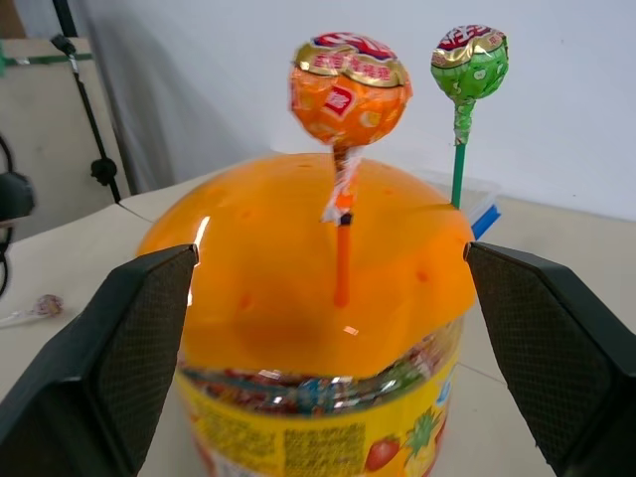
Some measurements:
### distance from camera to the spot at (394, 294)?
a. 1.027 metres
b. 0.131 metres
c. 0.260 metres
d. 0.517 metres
b

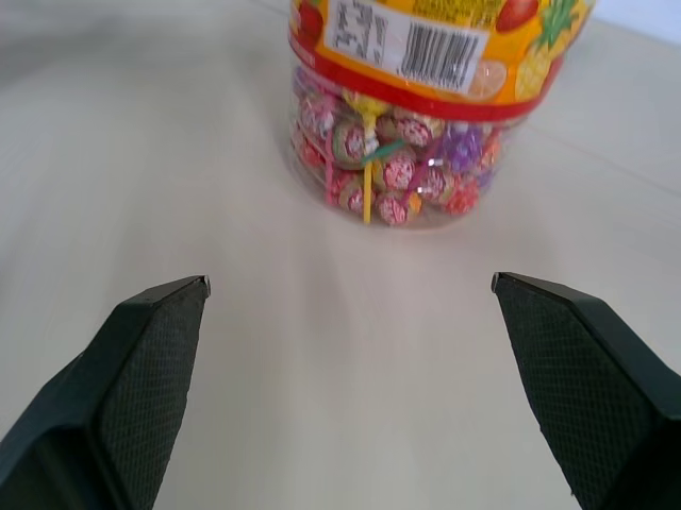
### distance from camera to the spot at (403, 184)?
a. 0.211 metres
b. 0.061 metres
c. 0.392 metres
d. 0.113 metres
a

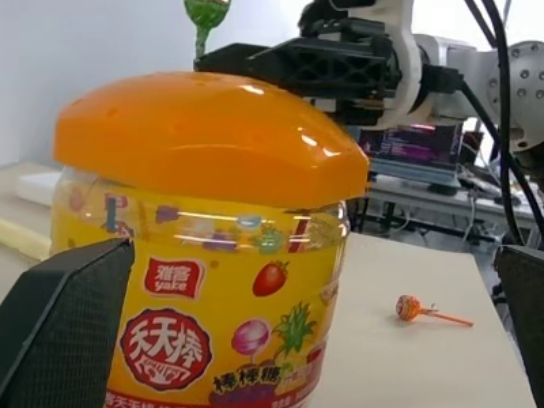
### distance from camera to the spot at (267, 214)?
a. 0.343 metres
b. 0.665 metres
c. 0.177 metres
c

